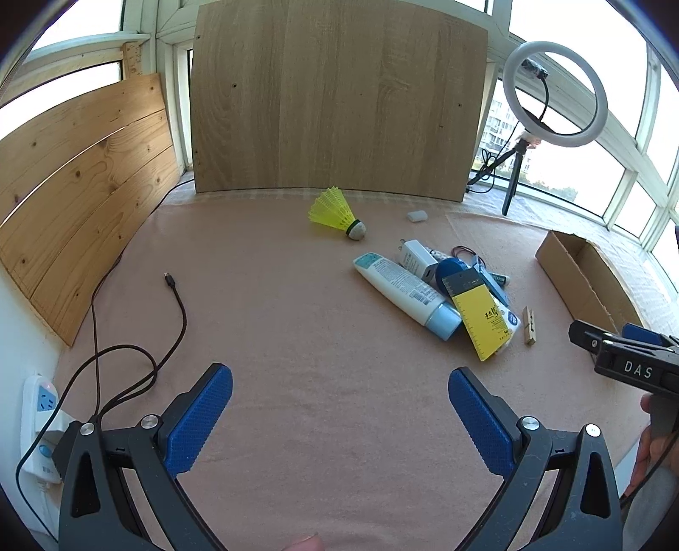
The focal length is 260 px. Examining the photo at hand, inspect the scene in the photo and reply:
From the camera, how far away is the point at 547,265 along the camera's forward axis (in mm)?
364

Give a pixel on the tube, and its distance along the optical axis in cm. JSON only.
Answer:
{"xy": [408, 293], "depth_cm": 27.4}

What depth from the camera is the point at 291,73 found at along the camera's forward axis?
330 millimetres

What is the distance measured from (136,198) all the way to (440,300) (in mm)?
507

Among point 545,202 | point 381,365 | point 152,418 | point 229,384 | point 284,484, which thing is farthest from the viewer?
point 545,202

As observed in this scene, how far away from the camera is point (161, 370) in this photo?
20.9 cm

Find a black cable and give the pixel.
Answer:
[170, 282]

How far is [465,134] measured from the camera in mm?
410

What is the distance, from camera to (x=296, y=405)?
209mm

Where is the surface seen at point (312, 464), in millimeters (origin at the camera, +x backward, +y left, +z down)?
(-175, 23, 141)

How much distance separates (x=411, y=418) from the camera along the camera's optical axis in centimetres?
20.8

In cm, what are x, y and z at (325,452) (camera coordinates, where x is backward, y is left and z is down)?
(-18.3, 1.3, 13.4)

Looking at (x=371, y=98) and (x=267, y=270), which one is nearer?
(x=267, y=270)

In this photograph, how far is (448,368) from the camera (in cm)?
24.4

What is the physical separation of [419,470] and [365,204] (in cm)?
40.6

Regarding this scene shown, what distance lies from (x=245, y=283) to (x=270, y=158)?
0.266 m

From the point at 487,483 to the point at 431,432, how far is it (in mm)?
81

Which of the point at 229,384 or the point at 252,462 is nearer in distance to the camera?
the point at 229,384

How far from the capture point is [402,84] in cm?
35.2

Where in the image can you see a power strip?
[40, 420]
